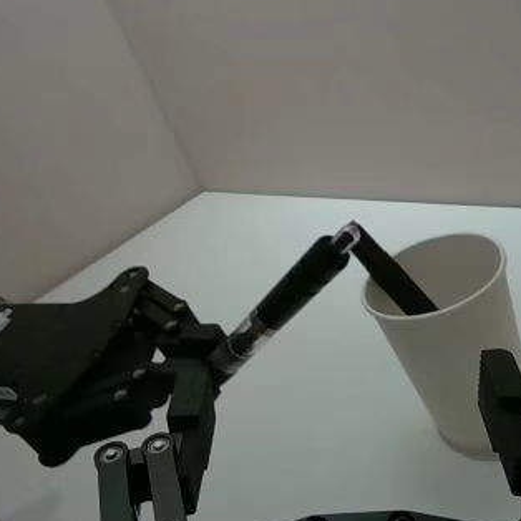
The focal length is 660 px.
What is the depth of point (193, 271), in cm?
82.5
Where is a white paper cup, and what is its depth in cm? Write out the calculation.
Position in the image: (460, 269)
Opposite edges: (406, 374), (512, 312)
Size in pixels = √((512 - 406)² + (374 - 312)²) = 123 px
True size ≈ 7.3 cm
Distance = focal length × true size / size in pixels = 660 × 7.3 / 123 = 39.2 cm
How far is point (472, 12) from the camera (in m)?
0.576
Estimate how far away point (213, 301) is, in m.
0.737
